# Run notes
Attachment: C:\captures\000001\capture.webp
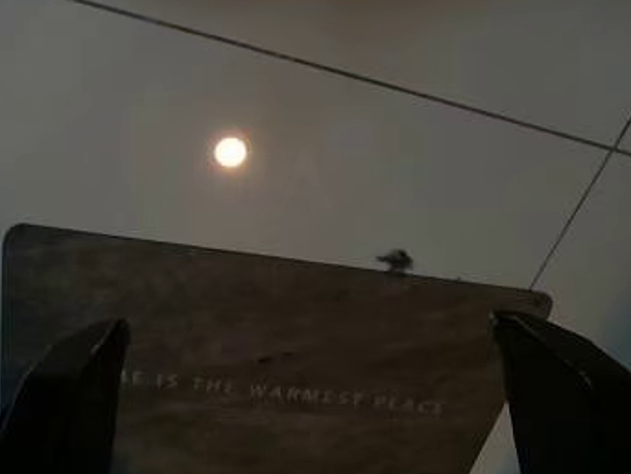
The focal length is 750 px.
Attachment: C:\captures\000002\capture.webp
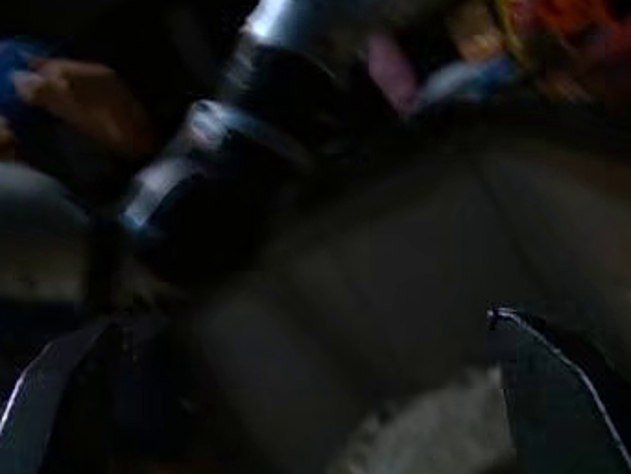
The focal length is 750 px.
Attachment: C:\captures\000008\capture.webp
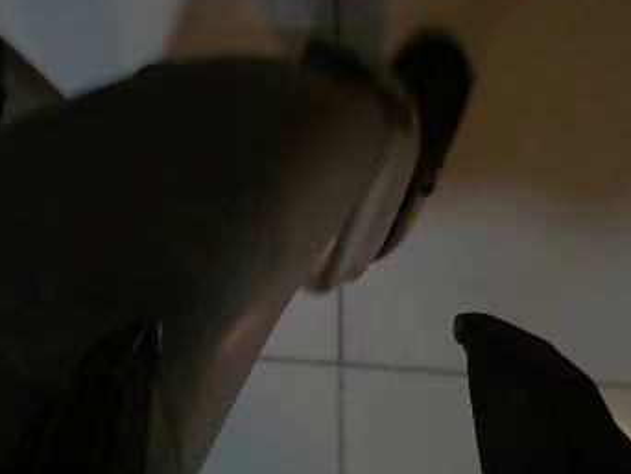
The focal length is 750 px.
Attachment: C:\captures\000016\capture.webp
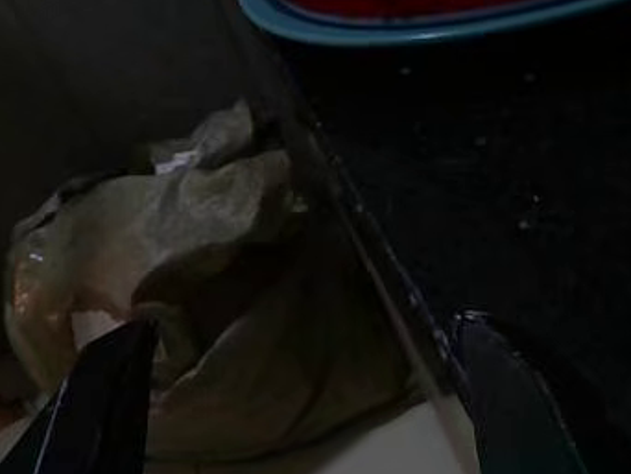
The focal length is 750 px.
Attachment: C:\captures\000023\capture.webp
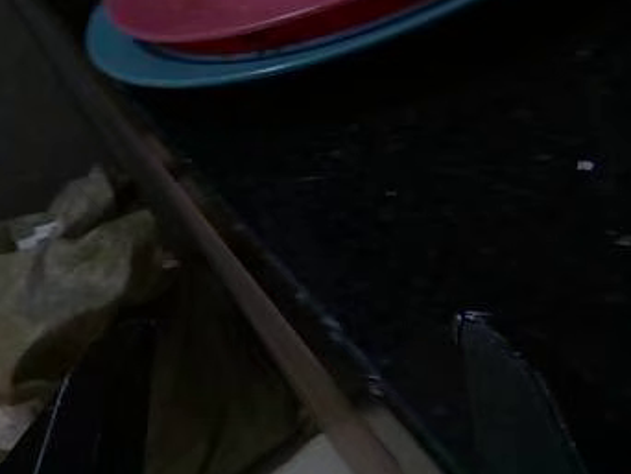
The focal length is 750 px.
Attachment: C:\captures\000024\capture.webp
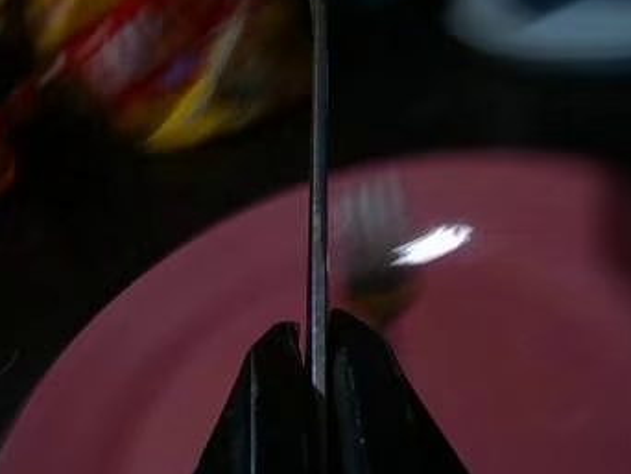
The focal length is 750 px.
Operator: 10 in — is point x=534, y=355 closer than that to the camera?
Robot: yep
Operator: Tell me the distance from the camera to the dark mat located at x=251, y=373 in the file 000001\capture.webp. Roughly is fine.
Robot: about 32 in
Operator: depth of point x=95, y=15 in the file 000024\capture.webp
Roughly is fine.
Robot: about 15 in
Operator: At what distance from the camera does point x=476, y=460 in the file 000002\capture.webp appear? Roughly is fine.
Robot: about 36 in
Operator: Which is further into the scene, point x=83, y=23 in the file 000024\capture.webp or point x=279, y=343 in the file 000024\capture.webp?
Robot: point x=83, y=23 in the file 000024\capture.webp
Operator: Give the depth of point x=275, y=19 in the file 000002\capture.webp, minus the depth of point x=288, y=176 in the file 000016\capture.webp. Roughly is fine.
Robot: -22 in
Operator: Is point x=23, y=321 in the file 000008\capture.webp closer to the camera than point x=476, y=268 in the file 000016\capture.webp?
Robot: yep
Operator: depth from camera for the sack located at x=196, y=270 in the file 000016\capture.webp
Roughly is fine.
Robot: about 35 in
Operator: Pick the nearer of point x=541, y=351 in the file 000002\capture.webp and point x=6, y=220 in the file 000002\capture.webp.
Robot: point x=541, y=351 in the file 000002\capture.webp
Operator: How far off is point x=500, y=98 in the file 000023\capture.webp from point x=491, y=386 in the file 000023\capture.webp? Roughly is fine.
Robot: about 4 in
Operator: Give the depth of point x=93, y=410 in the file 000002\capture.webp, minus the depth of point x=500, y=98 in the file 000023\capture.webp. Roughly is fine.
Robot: -4 in
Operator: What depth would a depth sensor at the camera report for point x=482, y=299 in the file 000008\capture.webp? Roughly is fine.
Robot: about 26 in
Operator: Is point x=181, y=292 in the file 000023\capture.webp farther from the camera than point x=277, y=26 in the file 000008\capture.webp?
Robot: yep
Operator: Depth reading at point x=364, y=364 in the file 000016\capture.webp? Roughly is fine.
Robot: about 42 in
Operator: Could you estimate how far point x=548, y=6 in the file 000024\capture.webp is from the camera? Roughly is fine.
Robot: about 15 in
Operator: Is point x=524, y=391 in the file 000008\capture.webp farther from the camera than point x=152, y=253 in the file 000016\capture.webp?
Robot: nope
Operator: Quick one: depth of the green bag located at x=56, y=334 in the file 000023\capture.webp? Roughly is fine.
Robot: about 33 in
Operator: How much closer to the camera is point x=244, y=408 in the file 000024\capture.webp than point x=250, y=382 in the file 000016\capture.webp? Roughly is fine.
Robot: 34 in
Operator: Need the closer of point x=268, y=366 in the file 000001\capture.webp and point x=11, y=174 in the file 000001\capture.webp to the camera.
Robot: point x=11, y=174 in the file 000001\capture.webp
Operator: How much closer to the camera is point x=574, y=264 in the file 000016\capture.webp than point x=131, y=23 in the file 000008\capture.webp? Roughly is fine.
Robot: 19 in
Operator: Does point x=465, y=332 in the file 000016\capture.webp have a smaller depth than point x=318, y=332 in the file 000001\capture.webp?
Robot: yep
